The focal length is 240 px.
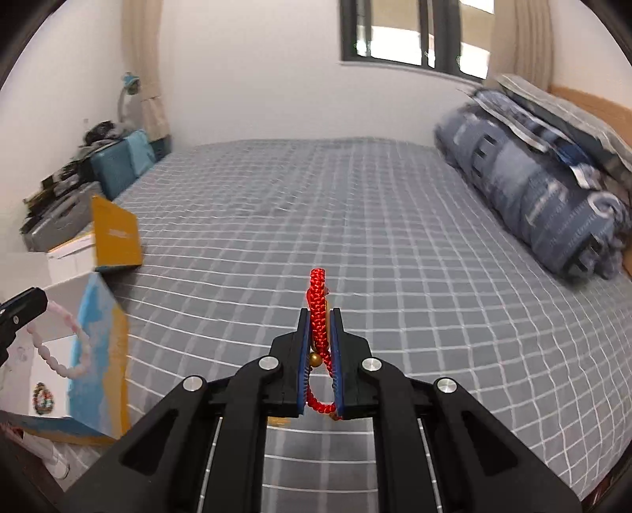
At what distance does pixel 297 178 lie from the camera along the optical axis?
806 millimetres

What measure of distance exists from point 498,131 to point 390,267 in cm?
63.3

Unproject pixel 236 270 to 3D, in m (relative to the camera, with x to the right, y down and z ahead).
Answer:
(-0.162, 0.025, 0.440)

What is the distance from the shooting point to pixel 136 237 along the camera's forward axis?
0.435m

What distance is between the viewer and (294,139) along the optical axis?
106.1 centimetres

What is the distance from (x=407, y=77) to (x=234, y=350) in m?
1.184

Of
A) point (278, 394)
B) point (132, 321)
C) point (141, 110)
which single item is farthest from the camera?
point (141, 110)

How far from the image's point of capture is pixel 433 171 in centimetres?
83.9

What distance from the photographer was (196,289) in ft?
1.293

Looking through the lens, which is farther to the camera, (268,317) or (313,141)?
(313,141)

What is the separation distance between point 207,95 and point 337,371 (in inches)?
53.09

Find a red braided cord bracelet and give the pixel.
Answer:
(318,308)

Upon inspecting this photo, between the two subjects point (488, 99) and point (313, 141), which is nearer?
point (488, 99)

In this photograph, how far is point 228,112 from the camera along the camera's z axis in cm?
99.6

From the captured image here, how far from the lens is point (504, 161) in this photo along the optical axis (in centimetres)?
52.4

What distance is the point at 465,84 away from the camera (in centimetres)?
77.6

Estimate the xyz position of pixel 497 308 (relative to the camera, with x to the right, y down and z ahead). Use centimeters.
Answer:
(30.4, 9.0, 33.6)

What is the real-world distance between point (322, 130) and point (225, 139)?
0.507 meters
